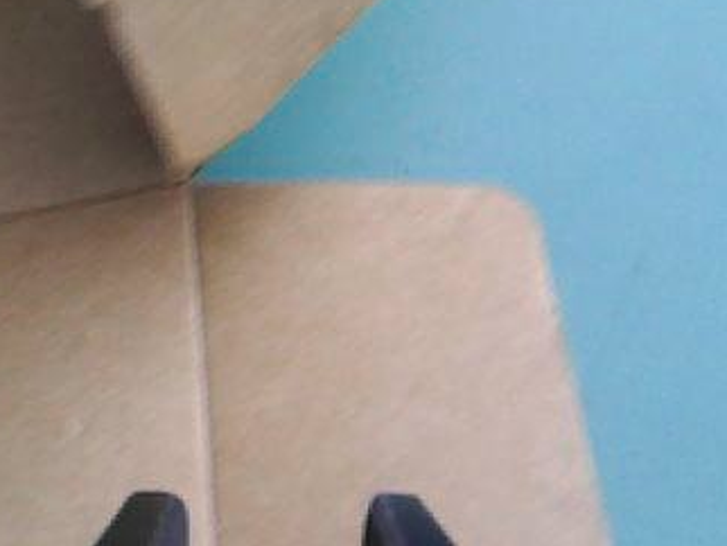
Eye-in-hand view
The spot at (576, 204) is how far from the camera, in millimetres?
433 millimetres
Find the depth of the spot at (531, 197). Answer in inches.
17.0 inches
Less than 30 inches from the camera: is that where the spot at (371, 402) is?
yes
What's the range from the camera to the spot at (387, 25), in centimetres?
47.4 centimetres
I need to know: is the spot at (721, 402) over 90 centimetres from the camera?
no
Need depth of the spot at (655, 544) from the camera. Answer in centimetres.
36.3 centimetres
